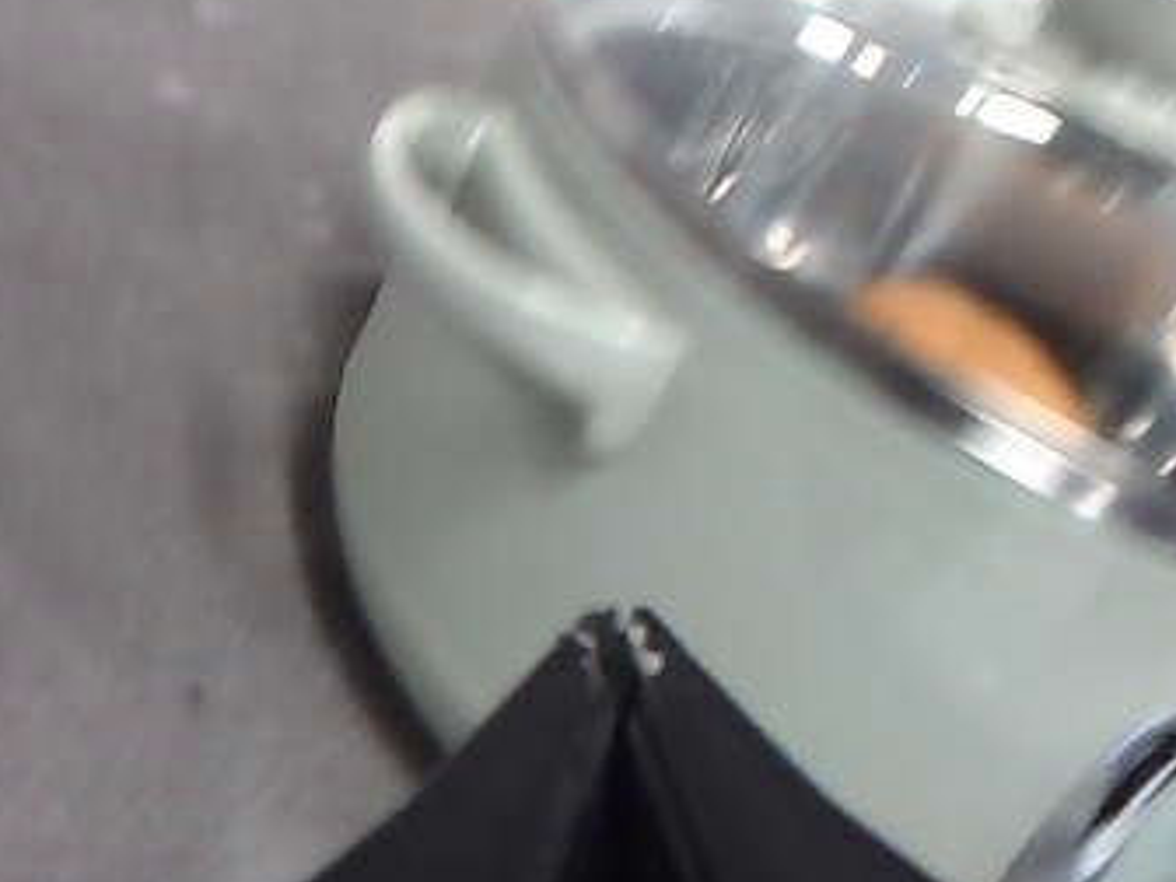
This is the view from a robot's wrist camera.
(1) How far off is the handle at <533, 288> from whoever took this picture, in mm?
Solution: 250
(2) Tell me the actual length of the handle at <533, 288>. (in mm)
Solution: 71
